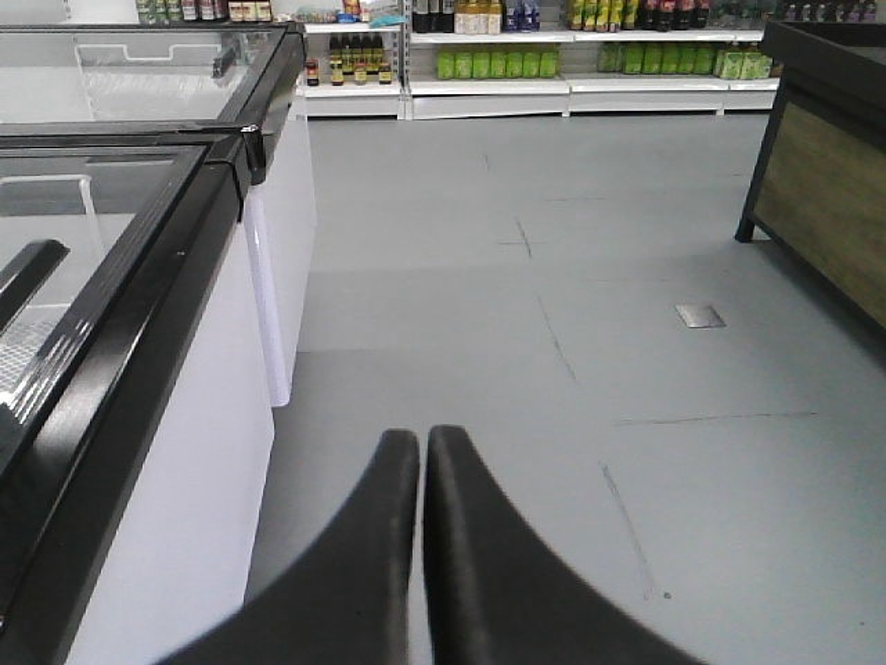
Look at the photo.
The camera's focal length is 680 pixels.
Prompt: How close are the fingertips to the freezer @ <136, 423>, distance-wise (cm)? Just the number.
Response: 42.6

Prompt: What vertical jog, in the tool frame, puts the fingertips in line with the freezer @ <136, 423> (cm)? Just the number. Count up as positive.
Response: -18.8

